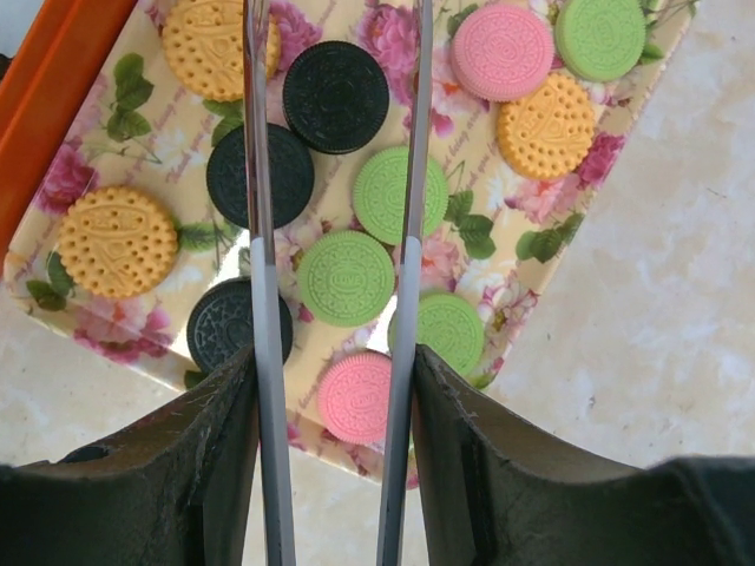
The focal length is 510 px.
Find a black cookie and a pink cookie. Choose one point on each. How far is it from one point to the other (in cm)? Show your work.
Black cookie: at (335, 89), depth ≈ 21.7 cm
Pink cookie: at (503, 41), depth ≈ 22.6 cm
Difference across the image ≈ 7.9 cm
Depth difference = 22.6 − 21.7 = 0.9 cm
Distance = √(difference across the image² + depth difference²) = √(7.9² + 0.9²) = 8.0 cm
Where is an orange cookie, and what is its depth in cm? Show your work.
Pixel: (547, 120)
Edge pixels: (505, 158), (590, 104)
Span in pixels = √((590 − 505)² + (158 − 104)²) = 101 px
True span ≈ 4.8 cm
Depth = focal length × true span ÷ span in pixels = 510 × 4.8 ÷ 101 = 24.2 cm
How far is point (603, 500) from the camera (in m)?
0.043
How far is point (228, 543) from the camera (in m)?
0.099
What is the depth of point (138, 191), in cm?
21.7
